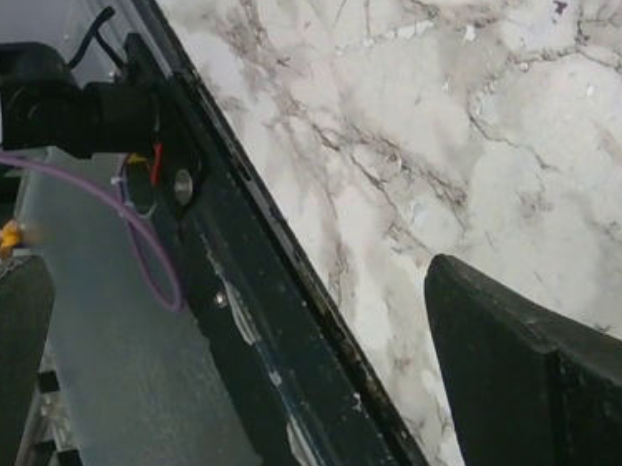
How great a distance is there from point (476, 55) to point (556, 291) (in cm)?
11.4

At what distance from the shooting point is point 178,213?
1.811 feet

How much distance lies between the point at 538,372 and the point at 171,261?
1.664 ft

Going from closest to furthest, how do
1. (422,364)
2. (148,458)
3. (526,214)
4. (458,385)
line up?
(458,385) → (526,214) → (422,364) → (148,458)

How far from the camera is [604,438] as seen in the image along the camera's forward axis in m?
0.076

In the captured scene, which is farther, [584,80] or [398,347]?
[398,347]

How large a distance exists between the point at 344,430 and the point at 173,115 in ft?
0.962

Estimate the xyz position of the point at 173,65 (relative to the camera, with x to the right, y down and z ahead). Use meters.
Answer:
(-0.122, -0.148, 0.560)

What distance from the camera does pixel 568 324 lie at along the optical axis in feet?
0.335

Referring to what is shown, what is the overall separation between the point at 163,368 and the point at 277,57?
12.60 inches

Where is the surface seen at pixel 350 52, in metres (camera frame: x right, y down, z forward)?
(0.023, -0.106, 0.378)

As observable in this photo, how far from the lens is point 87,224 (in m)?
0.753

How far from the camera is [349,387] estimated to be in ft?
1.314

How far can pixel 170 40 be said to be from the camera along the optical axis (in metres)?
0.565

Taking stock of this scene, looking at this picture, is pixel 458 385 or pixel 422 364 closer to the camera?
pixel 458 385

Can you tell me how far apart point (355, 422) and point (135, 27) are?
43.1 cm

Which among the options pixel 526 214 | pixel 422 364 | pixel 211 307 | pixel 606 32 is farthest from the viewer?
pixel 211 307

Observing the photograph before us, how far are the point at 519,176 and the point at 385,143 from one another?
0.283ft

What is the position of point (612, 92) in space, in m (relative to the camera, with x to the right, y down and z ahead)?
(0.119, -0.056, 0.261)

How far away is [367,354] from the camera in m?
0.384

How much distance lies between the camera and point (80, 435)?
80.9 cm

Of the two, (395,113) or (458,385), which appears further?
(395,113)

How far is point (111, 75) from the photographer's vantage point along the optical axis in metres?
0.654
